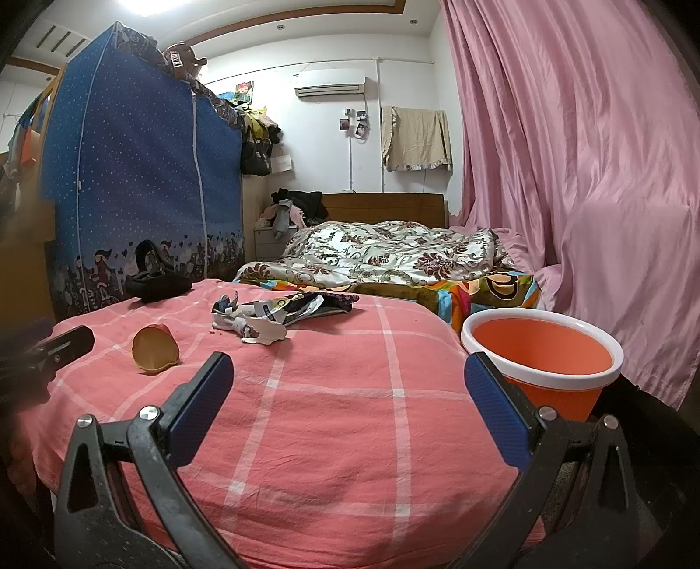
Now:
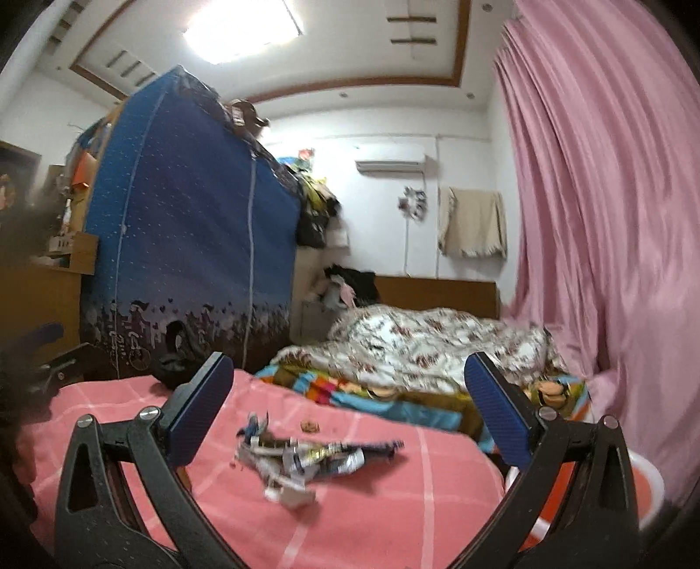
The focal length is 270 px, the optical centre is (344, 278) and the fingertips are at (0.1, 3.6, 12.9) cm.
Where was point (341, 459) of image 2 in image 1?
[303, 305]
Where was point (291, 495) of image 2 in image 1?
[265, 331]
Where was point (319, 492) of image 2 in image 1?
[289, 332]
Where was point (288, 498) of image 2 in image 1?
[263, 337]
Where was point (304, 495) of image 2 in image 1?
[277, 329]
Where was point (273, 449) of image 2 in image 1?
[245, 310]
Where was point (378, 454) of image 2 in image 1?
[338, 308]
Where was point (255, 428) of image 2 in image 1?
[227, 302]
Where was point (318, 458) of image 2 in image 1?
[285, 305]
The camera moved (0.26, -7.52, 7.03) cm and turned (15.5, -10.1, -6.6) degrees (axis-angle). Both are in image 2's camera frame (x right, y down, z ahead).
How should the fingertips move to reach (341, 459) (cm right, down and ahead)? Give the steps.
In image 1: (303, 305)
Lens distortion: too large to triangulate
Estimated depth ≈ 23.6 cm
Right of the camera ≈ -0.4 cm
Down from the camera ≈ 19.0 cm
From the fingertips = (right, down, depth) - fingertips = (-0.4, 19.0, 23.6) - (0.1, 3.6, 12.9) = (-0.5, 15.4, 10.7) cm
Between the fingers? no
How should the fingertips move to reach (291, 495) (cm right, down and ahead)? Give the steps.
In image 1: (265, 331)
Lens distortion: too large to triangulate
Estimated depth ≈ 18.1 cm
Right of the camera ≈ -4.8 cm
Down from the camera ≈ 19.7 cm
From the fingertips = (right, down, depth) - fingertips = (-4.8, 19.7, 18.1) - (0.1, 3.6, 12.9) = (-4.9, 16.1, 5.2) cm
Between the fingers? no
